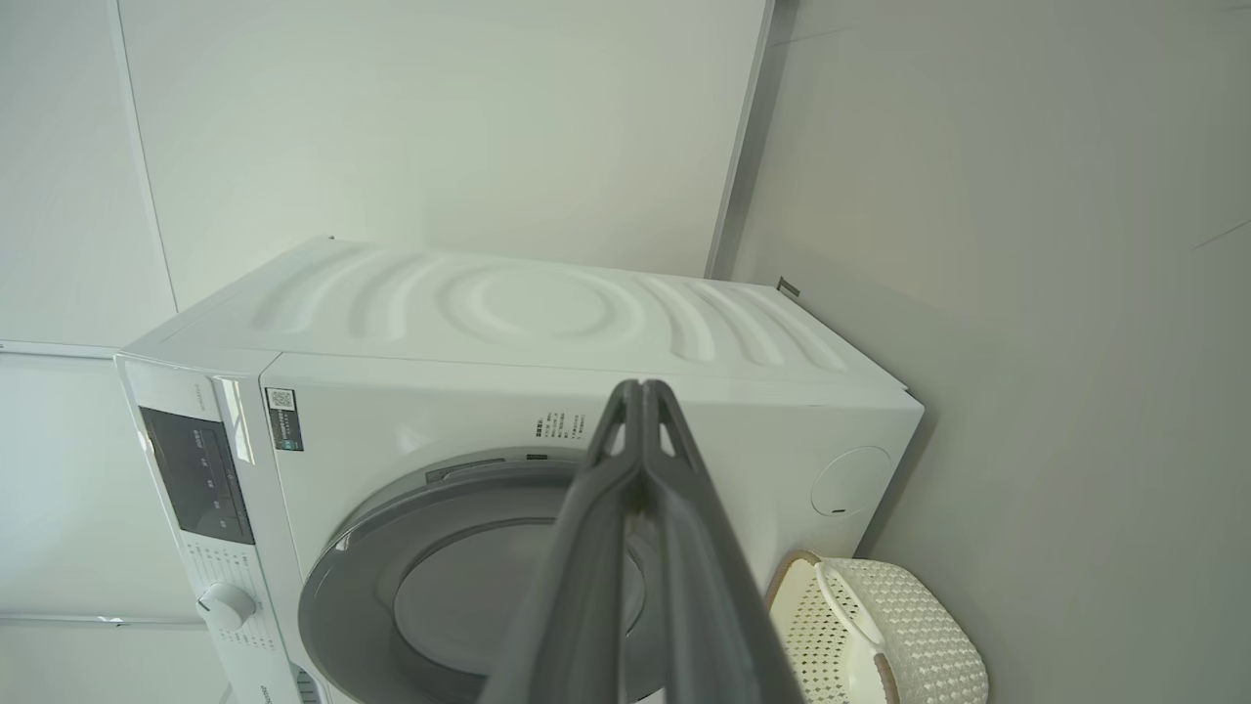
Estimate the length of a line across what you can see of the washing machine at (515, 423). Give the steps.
Physical size ≈ 87.6 cm
Opposite edges: (180, 553), (804, 311)
Apparent size = sqrt((804 - 180)^2 + (553 - 311)^2) = 669 px
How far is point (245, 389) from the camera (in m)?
0.393
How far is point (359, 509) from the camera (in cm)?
47.6
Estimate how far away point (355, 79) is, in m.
0.824
